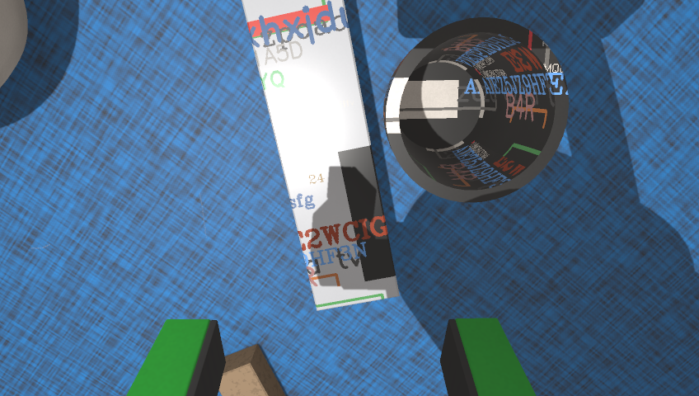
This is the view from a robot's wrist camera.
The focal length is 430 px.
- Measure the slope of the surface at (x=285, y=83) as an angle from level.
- roughly 0 deg
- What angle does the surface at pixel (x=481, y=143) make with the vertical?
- roughly 6 deg
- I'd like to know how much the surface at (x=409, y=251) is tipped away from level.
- roughly 0 deg
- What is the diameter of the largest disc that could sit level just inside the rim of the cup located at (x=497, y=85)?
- roughly 54 millimeters
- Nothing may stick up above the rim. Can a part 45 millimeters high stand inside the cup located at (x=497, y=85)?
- yes
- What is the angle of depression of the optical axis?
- roughly 76 deg
